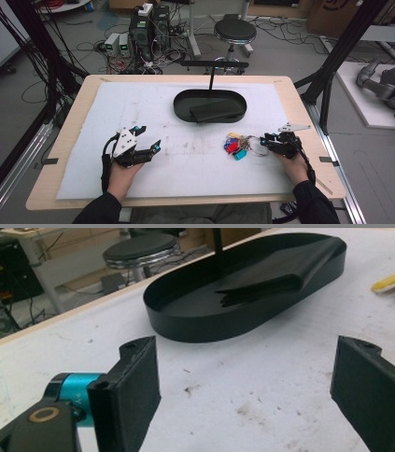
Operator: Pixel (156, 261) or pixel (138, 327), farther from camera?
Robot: pixel (156, 261)
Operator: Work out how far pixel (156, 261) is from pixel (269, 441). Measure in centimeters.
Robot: 102.9
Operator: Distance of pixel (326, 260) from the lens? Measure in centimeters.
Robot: 30.6
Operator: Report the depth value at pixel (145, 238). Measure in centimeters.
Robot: 125.3
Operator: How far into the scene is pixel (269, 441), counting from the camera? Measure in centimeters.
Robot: 17.2
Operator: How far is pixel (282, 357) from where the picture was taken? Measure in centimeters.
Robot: 23.9
